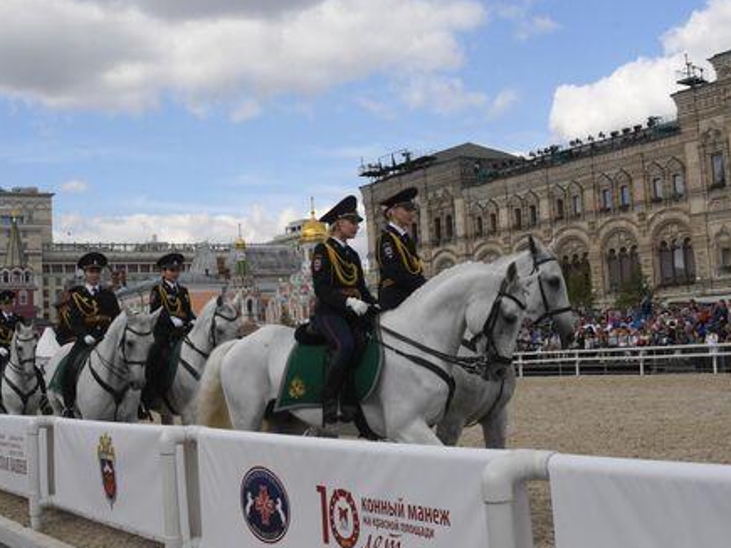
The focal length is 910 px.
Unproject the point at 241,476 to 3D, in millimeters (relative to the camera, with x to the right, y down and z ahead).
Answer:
(-870, 1411, 6320)

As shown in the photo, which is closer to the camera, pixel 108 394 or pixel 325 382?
pixel 325 382

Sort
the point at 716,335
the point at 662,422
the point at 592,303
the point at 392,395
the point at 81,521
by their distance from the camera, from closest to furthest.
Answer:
the point at 392,395 → the point at 81,521 → the point at 662,422 → the point at 716,335 → the point at 592,303

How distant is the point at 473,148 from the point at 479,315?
239 ft

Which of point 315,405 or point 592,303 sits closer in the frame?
point 315,405

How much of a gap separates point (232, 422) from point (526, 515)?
550cm

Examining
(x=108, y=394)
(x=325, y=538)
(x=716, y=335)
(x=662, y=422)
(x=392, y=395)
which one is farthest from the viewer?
(x=716, y=335)

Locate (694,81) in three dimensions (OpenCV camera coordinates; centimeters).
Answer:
(2085, -1226, 5994)

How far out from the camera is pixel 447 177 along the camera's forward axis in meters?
73.4

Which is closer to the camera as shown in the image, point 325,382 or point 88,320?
point 325,382

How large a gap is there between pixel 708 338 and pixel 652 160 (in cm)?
3165

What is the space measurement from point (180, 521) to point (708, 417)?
11.1 meters

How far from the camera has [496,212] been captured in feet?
228

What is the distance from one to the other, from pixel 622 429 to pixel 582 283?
46048 millimetres

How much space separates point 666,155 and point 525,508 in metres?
57.7

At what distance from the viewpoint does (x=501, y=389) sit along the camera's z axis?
313 inches

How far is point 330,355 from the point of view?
7.83m

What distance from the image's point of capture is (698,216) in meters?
55.7

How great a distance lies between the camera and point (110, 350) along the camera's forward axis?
38.1 ft

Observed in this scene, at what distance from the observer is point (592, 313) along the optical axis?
158 ft

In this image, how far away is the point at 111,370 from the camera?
456 inches

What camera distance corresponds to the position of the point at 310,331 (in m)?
8.04

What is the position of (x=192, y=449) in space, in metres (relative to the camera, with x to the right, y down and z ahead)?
(-1.34, 1.35, 6.95)
